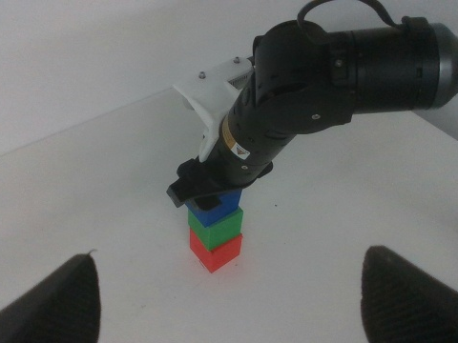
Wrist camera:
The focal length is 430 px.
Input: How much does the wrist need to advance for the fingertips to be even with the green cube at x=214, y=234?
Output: 36.3 centimetres
